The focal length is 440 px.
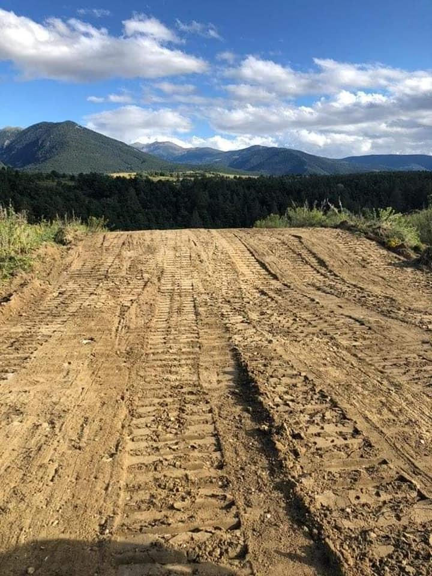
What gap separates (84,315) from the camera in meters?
6.25

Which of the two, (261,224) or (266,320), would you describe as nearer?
(266,320)

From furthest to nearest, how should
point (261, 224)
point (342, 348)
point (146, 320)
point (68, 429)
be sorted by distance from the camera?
1. point (261, 224)
2. point (146, 320)
3. point (342, 348)
4. point (68, 429)

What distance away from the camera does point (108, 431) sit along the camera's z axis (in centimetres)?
328

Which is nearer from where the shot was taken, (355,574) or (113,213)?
(355,574)

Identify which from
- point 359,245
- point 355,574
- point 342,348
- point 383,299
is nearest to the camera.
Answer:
point 355,574

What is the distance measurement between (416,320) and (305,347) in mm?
2021

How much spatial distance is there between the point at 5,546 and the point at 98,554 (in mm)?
481

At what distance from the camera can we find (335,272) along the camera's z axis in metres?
9.25

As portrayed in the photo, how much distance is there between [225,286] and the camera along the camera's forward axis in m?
8.13

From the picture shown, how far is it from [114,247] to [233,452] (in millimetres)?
8716

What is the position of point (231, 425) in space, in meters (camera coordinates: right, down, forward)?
(0.12, 1.05, 3.34)

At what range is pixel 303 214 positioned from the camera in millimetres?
15953

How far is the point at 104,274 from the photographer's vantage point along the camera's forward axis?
29.0 feet

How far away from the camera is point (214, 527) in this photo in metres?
2.35

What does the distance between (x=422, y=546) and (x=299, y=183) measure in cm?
5700

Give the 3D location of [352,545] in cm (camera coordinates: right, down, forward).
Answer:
(69, 129, 221)

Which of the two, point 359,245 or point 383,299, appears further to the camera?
point 359,245

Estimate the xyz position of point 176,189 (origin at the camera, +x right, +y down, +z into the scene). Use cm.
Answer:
(-466, -1146, 5144)

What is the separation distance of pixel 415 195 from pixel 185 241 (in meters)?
45.9

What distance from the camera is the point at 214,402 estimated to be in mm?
3682

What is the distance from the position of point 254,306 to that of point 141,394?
330 centimetres

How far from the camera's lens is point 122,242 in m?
11.6
